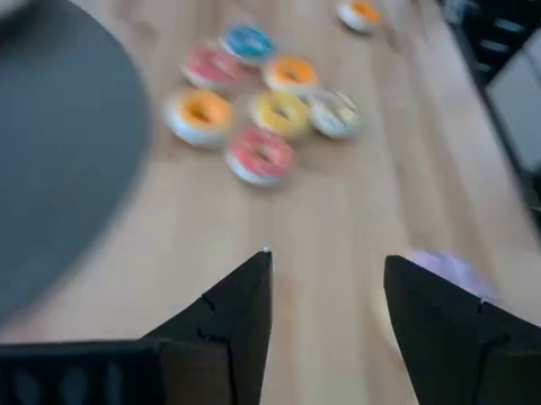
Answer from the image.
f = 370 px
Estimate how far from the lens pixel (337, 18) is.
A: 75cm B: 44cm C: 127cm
B

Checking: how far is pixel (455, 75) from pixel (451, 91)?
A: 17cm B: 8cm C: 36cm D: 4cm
D

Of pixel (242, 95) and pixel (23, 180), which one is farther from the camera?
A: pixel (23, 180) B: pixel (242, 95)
B

